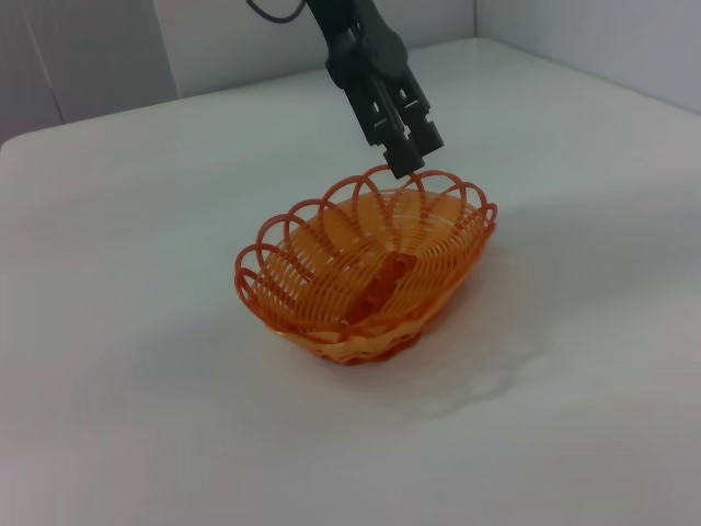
From the camera's viewpoint, the farther of the point at (612, 486) and the basket at (366, 264) is the basket at (366, 264).
In camera coordinates, the point at (372, 336) has a depth of 31.7 centimetres.
The point at (602, 456) appears at a camera distance of 27.7 centimetres.
Measured from the camera, the closer of the point at (331, 334) and the point at (56, 304) is the point at (331, 334).
The camera sees the point at (138, 432) at a depth of 32.0 centimetres.
Seen from the camera, the point at (447, 418) lies at a depth of 30.4 centimetres.
The actual distance between the basket at (366, 264) and the point at (612, 486) is close to 17.8 centimetres.
